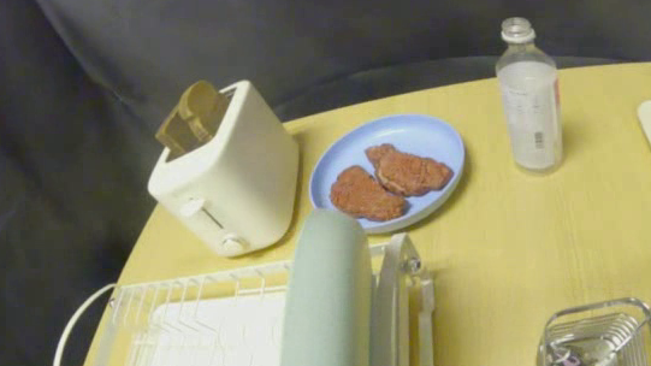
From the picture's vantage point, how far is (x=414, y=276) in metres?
0.37

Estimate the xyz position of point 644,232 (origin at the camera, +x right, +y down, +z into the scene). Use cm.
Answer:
(30.9, 4.4, 28.9)

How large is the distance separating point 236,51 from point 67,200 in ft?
1.71

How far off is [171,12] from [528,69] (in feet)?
2.29

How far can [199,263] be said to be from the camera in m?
0.56

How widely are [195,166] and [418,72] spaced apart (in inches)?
19.20

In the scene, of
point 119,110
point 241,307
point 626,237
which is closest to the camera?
point 626,237

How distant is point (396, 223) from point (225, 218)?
205 millimetres

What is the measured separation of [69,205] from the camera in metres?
0.75

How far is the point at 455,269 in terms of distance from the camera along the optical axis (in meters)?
0.36

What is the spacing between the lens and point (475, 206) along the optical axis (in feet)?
1.34

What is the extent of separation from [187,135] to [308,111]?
40.6 centimetres

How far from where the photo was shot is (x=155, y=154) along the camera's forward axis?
1.00 m

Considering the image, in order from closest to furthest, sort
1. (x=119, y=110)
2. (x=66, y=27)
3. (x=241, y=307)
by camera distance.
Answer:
(x=241, y=307) → (x=66, y=27) → (x=119, y=110)

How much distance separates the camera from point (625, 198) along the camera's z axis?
326 mm

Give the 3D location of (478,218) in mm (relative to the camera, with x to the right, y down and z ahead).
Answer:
(162, 41, 396)

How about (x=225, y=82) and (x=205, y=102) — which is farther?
(x=225, y=82)

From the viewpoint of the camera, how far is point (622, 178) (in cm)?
34.3

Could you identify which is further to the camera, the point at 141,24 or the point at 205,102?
the point at 141,24

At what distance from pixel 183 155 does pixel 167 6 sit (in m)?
0.47

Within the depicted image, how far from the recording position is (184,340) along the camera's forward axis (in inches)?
17.50

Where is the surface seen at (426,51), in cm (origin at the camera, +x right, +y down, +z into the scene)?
(18.0, -28.7, 68.2)
